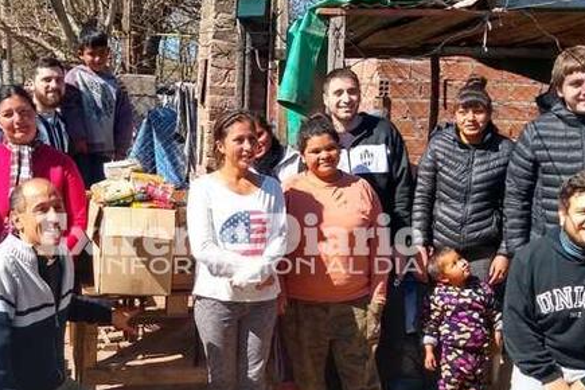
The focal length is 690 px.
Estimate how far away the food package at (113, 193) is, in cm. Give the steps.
Edge pixels: (89, 193), (137, 191)
Real size ≈ 22.8 cm
Size in pixels = sqrt((137 - 89)^2 + (193 - 191)^2) = 48 px
Depth = focal length * real size / size in pixels = 690 * 22.8 / 48 = 327.8 cm
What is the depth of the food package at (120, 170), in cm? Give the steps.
Edge pixels: (103, 172), (141, 166)
Real size ≈ 19.4 cm
Size in pixels = sqrt((141 - 103)^2 + (172 - 166)^2) = 38 px
Depth = focal length * real size / size in pixels = 690 * 19.4 / 38 = 352.3 cm
